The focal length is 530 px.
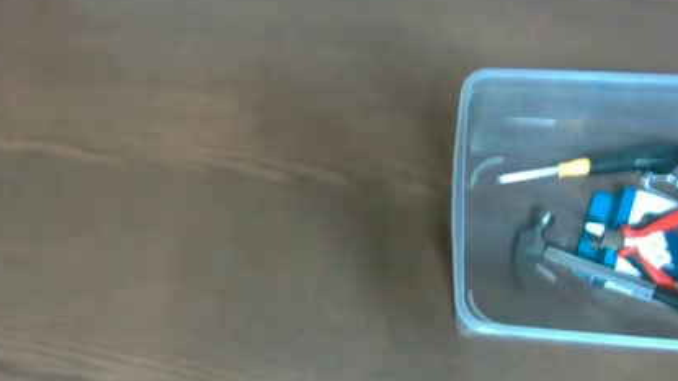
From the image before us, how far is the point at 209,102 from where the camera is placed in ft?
1.68

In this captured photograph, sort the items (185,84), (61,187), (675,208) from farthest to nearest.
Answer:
(185,84) > (61,187) > (675,208)

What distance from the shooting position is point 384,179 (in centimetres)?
46.4

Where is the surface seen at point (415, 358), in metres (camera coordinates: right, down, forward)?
(0.059, 0.130, 0.401)

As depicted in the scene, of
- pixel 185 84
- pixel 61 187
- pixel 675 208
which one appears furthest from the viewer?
pixel 185 84

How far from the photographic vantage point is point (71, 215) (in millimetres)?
474

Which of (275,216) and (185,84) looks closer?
(275,216)

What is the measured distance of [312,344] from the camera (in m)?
0.41

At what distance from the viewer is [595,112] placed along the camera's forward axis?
411mm

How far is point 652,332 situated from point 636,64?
246mm

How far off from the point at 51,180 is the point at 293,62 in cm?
24.9

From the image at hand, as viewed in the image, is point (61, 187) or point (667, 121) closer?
point (667, 121)

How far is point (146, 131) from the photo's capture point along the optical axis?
1.650 feet

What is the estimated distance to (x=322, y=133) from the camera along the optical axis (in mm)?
487

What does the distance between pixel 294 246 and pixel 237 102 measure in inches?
6.09

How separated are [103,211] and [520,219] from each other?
1.185ft

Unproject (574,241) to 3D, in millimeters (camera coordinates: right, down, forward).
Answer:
(192, 41, 427)

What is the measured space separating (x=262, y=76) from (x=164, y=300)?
227mm

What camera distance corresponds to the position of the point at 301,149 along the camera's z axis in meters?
0.48

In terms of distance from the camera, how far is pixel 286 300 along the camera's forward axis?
42.7 centimetres

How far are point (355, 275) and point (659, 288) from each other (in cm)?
22.6

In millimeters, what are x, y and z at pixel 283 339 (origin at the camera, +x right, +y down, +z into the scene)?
(-44, 118, 415)
